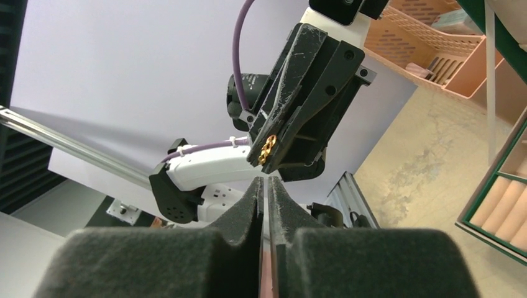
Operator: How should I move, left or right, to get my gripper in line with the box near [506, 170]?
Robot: right
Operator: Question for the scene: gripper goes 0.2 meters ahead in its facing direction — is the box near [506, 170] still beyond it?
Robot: no
